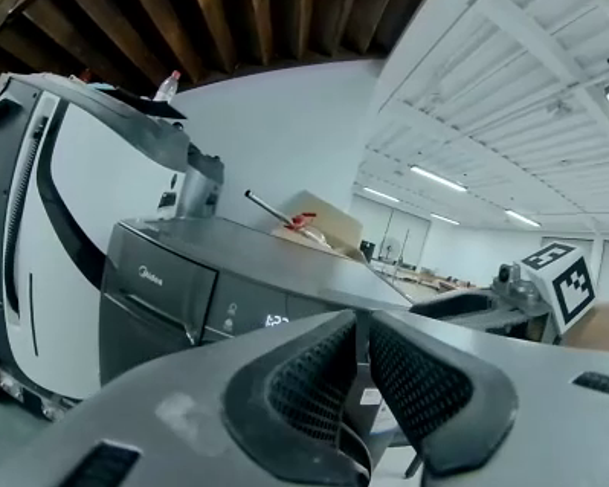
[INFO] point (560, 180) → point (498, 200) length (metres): 1.64
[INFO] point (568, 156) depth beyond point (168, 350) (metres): 1.08
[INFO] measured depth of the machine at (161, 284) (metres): 0.35
